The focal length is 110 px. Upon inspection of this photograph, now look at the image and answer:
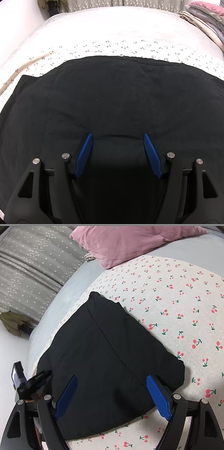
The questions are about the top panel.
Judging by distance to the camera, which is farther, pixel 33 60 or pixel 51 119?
pixel 33 60

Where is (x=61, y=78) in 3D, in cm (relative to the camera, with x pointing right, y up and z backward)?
(-8.0, 5.3, -14.7)

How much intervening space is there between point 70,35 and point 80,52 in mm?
213

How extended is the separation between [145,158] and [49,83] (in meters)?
0.179

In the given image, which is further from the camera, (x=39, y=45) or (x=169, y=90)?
(x=39, y=45)

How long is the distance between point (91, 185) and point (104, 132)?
6.4 centimetres

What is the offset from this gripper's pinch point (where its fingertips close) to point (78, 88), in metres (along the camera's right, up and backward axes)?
(-0.052, 0.063, -0.004)

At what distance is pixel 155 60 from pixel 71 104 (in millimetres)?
150

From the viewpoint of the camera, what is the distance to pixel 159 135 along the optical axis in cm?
11.1

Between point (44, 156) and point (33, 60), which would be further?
point (33, 60)

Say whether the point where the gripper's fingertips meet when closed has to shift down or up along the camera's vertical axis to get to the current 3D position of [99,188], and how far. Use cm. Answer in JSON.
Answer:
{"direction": "down", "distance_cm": 5.3}

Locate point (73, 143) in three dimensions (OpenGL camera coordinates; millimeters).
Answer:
(-46, -37, -115)

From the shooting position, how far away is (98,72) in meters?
0.141

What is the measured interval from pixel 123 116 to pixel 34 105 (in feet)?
0.463

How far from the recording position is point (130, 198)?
8.6cm

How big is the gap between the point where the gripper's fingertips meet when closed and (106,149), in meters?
0.025

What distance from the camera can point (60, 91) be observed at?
0.137 m

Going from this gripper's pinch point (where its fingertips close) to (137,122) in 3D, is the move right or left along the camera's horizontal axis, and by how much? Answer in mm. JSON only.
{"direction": "right", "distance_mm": 22}

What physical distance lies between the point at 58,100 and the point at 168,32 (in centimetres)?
45.4

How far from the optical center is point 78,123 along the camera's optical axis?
12.3 cm

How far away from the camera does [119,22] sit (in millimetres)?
348

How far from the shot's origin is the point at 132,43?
234mm

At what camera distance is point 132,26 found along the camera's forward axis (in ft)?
1.047

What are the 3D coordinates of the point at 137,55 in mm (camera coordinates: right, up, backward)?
(55, 125, -205)

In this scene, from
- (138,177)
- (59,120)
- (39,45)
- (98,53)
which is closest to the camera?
(138,177)

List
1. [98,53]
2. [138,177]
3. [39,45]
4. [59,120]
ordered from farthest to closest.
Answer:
1. [39,45]
2. [98,53]
3. [59,120]
4. [138,177]

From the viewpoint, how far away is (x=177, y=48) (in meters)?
0.226
